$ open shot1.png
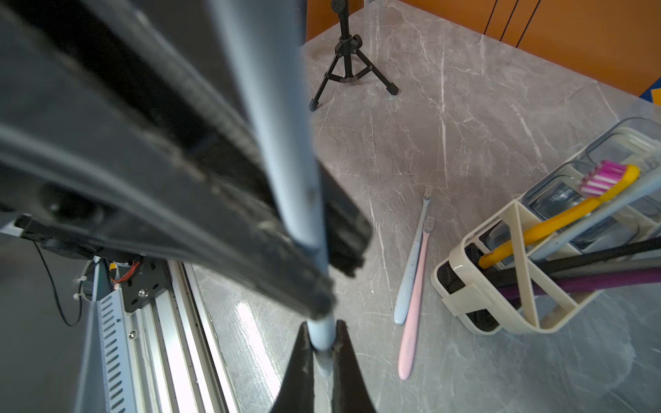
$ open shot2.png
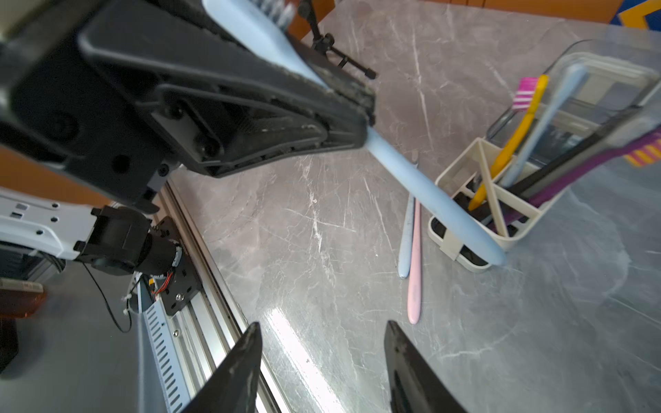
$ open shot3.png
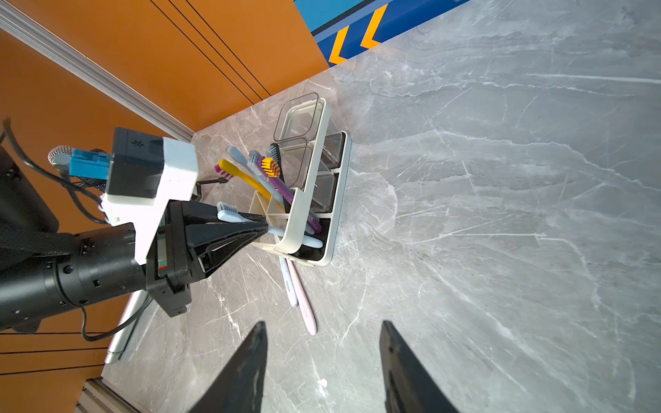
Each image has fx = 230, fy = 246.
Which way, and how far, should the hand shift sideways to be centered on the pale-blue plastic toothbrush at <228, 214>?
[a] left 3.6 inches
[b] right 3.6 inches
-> [a] left 3.6 inches
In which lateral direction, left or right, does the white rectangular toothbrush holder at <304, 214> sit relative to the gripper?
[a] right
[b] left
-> [b] left
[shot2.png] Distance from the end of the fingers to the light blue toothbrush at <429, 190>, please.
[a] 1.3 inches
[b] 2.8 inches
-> [b] 2.8 inches
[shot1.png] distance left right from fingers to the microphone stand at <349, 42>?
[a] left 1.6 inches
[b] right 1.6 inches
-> [b] right 1.6 inches
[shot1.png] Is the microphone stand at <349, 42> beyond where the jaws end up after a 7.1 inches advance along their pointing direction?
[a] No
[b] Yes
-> [b] Yes
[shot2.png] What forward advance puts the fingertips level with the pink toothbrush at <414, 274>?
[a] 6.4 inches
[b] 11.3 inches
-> [a] 6.4 inches
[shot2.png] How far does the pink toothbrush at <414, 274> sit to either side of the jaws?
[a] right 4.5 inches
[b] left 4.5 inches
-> [a] right 4.5 inches
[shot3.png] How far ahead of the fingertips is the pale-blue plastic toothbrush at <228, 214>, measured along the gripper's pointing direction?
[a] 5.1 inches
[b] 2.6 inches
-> [a] 5.1 inches
